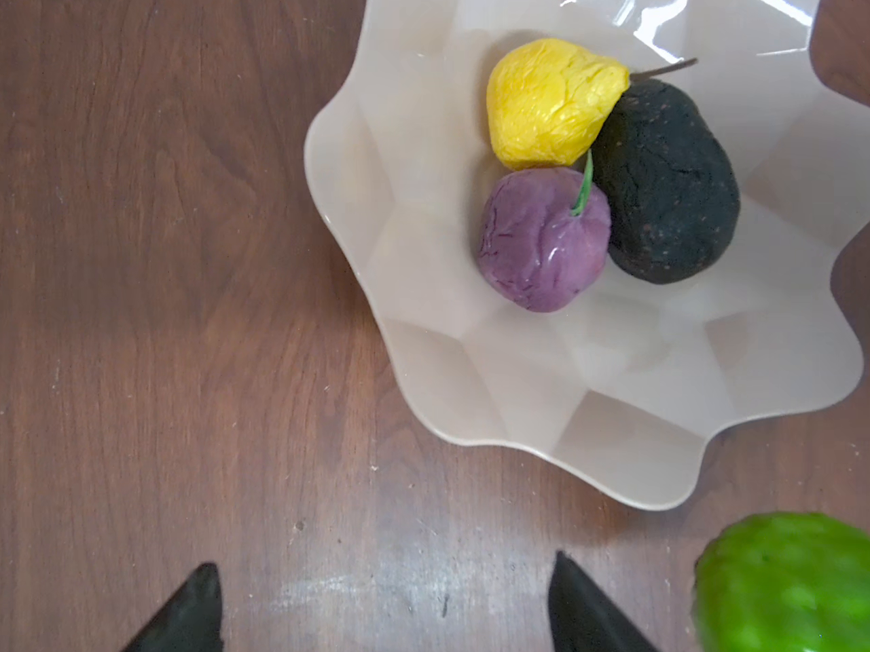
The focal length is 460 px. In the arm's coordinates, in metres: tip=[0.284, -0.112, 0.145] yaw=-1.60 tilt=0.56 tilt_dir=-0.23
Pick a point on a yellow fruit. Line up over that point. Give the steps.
Yellow fruit: at (551, 102)
Going straight down, the gripper lands at: (352, 449)
Error right in the image ≈ 0.083 m
Error up in the image ≈ 0.144 m
Image right, in the arm's axes = (cos(yaw), sin(yaw)) = (cos(-1.60), sin(-1.60)) = (-0.029, -1.000)
Image up, in the arm's axes = (-sin(yaw), cos(yaw)) = (1.000, -0.029)
Move = error right * image right + error up * image up = 0.083 * (-0.029, -1.000) + 0.144 * (1.000, -0.029) = (0.142, -0.087) m
New position = tip + move = (0.284, -0.112) + (0.142, -0.087) = (0.426, -0.199) m
Distance to move = sqrt(0.142^2 + (-0.087)^2) = 0.167 m
Already lined up (within 0.02 m)? 0.167 >= 0.02, so no
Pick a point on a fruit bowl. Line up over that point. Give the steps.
Fruit bowl: at (629, 392)
Going straight down, the gripper lands at: (352, 449)
Error right in the image ≈ 0.128 m
Error up in the image ≈ 0.026 m
Image right, in the arm's axes = (cos(yaw), sin(yaw)) = (cos(-1.60), sin(-1.60)) = (-0.029, -1.000)
Image up, in the arm's axes = (-sin(yaw), cos(yaw)) = (1.000, -0.029)
Move = error right * image right + error up * image up = 0.128 * (-0.029, -1.000) + 0.026 * (1.000, -0.029) = (0.022, -0.129) m
New position = tip + move = (0.284, -0.112) + (0.022, -0.129) = (0.306, -0.241) m
Distance to move = sqrt(0.022^2 + (-0.129)^2) = 0.131 m
Already lined up (within 0.02 m)? 0.131 >= 0.02, so no
